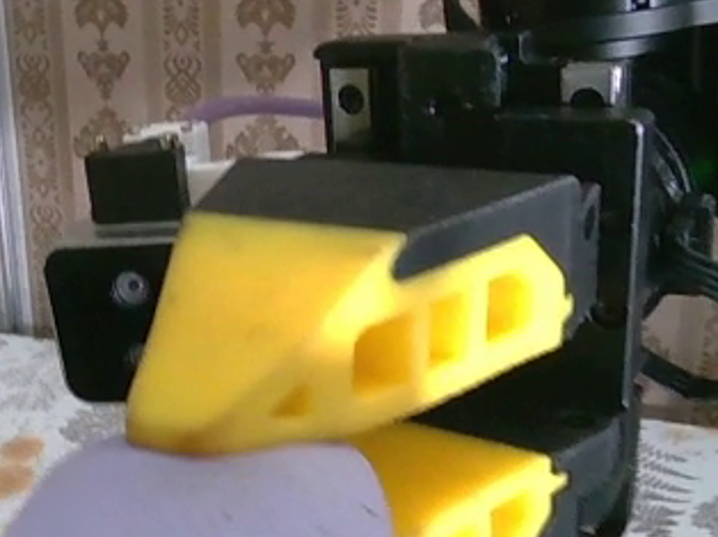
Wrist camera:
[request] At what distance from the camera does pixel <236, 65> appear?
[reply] 28 inches
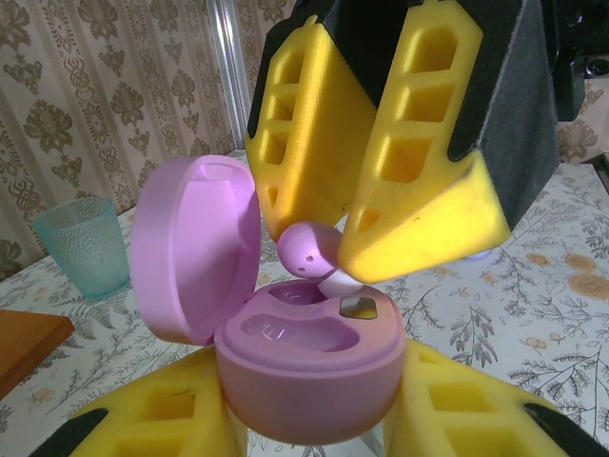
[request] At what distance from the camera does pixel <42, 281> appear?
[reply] 18 inches
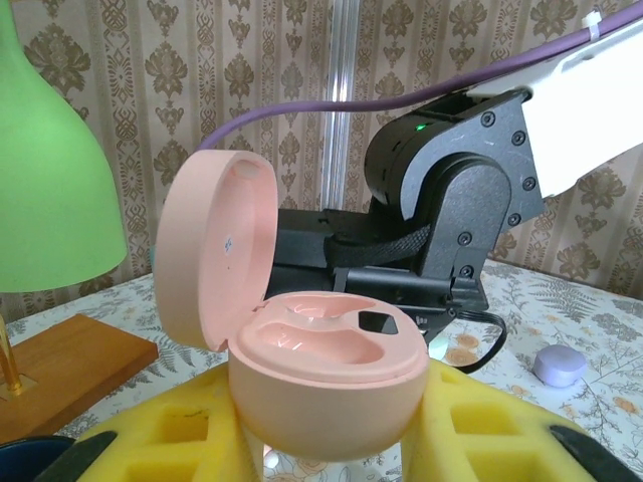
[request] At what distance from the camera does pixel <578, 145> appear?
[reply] 7 inches
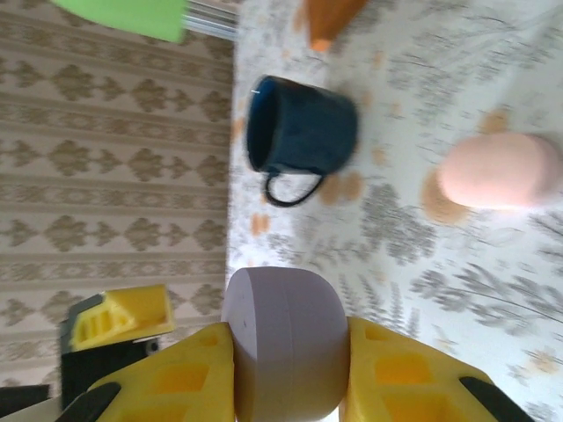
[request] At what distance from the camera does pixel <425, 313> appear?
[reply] 10 inches
